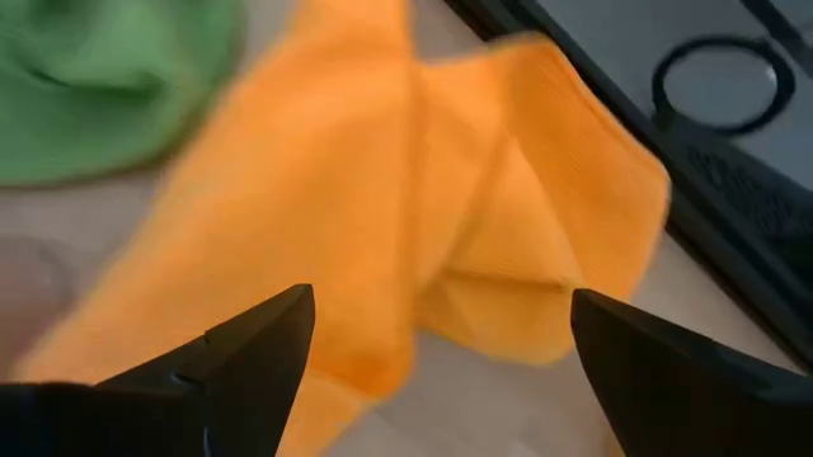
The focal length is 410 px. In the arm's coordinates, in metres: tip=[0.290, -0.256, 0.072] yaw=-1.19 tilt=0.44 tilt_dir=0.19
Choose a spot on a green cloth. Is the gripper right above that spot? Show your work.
Green cloth: at (117, 64)
Where the gripper would land: (424, 288)
Gap right in the picture ≈ -0.103 m
Gap up in the picture ≈ 0.074 m
Picture right, in the arm's axes = (cos(yaw), sin(yaw)) = (cos(-1.19), sin(-1.19)) = (0.372, -0.928)
Picture up, in the arm's axes = (-sin(yaw), cos(yaw)) = (0.928, 0.372)
Move = gap right * picture right + gap up * picture up = -0.103 * (0.372, -0.928) + 0.074 * (0.928, 0.372) = (0.030, 0.123) m
Target = tip + move = (0.290, -0.256) + (0.030, 0.123) = (0.320, -0.133) m
Distance to move = sqrt(0.030^2 + 0.123^2) = 0.127 m
Lined up (within 0.02 m)? 0.127 >= 0.02, so no
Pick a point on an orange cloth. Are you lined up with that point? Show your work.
Orange cloth: at (441, 189)
Where the gripper would land: (424, 288)
Gap right in the picture ≈ 0.005 m
Gap up in the picture ≈ 0.038 m
Picture right, in the arm's axes = (cos(yaw), sin(yaw)) = (cos(-1.19), sin(-1.19)) = (0.372, -0.928)
Picture up, in the arm's axes = (-sin(yaw), cos(yaw)) = (0.928, 0.372)
Move = gap right * picture right + gap up * picture up = 0.005 * (0.372, -0.928) + 0.038 * (0.928, 0.372) = (0.037, 0.009) m
Target = tip + move = (0.290, -0.256) + (0.037, 0.009) = (0.327, -0.247) m
Distance to move = sqrt(0.037^2 + 0.009^2) = 0.038 m
Lined up (within 0.02 m)? 0.038 >= 0.02, so no
